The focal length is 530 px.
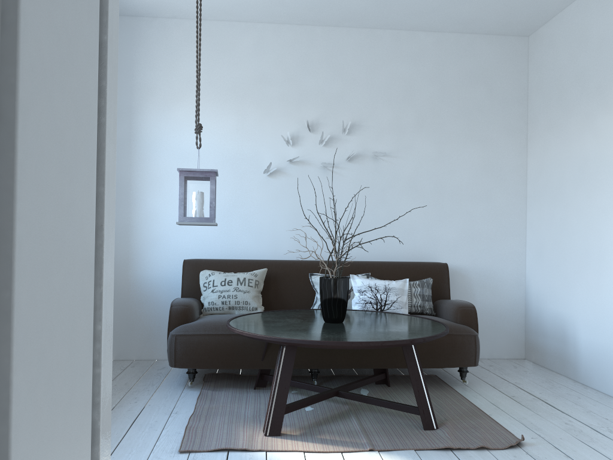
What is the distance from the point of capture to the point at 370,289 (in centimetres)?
393

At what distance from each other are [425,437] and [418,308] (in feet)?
4.87

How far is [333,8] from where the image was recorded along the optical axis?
13.6ft

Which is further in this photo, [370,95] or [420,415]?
[370,95]

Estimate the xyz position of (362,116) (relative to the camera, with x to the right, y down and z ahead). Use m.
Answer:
(0.48, -1.05, 4.51)

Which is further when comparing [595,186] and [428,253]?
[428,253]

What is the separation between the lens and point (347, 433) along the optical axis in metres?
2.71

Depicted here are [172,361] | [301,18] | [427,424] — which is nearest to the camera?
[427,424]

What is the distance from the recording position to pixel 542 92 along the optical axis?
4.40 m

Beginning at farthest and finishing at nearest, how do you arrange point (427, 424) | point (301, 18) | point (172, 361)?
1. point (301, 18)
2. point (172, 361)
3. point (427, 424)

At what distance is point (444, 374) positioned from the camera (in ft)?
13.1

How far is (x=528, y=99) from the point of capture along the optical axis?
4632 mm

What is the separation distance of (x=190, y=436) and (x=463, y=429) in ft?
4.61

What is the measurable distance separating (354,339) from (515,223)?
8.65ft

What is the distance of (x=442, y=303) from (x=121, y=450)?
2.54m

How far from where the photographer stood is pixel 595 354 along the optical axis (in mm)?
3654

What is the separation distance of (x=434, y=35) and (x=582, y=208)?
1925 millimetres

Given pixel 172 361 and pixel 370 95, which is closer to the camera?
pixel 172 361

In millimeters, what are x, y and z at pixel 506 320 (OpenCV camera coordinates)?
(1732, 697, 4605)

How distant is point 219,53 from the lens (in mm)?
4410

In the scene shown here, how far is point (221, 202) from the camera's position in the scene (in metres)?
4.40

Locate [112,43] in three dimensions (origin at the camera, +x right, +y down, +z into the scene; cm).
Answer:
(-26, -26, 71)

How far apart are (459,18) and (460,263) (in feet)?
6.63
